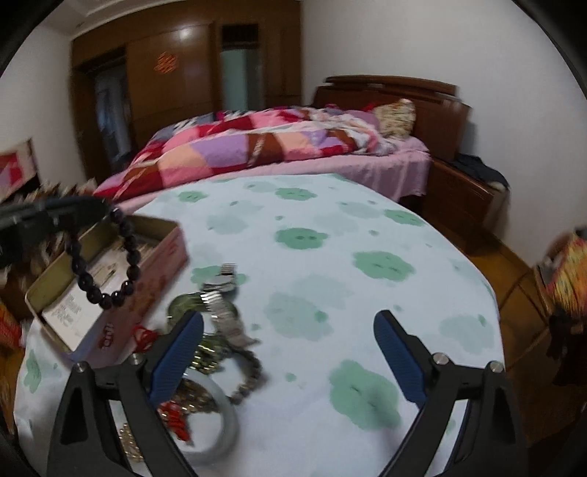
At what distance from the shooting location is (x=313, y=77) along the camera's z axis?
257.2 cm

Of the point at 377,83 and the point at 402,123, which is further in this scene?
the point at 377,83

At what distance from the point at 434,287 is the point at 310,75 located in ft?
11.792

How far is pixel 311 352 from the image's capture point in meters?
0.166

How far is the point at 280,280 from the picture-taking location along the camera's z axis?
0.230 m

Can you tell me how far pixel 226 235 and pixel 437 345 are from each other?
27.5cm

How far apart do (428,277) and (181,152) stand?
990 mm

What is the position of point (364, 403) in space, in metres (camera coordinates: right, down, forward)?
(0.056, 0.109, 0.126)

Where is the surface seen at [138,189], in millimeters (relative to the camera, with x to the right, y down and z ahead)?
(-605, -252, 756)

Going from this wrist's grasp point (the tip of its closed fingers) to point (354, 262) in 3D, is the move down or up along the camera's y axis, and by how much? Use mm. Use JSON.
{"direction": "up", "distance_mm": 23}

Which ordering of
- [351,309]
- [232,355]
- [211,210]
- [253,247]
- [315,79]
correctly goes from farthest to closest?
1. [315,79]
2. [211,210]
3. [253,247]
4. [351,309]
5. [232,355]

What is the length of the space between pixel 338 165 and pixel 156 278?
3.315 ft

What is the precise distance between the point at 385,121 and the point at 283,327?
5.627 ft

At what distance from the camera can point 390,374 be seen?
0.141 metres

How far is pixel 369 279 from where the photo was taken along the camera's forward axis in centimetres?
22.4

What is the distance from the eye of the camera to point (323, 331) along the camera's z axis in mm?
181

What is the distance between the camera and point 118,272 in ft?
0.759

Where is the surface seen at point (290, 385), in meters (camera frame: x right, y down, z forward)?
(0.003, 0.099, 0.144)

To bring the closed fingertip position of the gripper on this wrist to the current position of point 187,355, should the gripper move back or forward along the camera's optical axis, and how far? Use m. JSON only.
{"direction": "back", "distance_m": 0.041}

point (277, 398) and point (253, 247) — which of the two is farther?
point (253, 247)

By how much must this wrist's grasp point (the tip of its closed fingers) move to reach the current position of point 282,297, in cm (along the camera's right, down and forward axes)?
(-0.5, 0.8, 8.4)

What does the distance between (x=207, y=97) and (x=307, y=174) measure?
2649 mm

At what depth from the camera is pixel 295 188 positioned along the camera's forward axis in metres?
0.387

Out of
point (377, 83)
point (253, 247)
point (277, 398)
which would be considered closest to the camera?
point (277, 398)

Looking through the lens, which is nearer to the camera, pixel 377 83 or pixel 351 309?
pixel 351 309

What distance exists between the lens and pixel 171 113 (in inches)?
94.32

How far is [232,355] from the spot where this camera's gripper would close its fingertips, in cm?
7.4
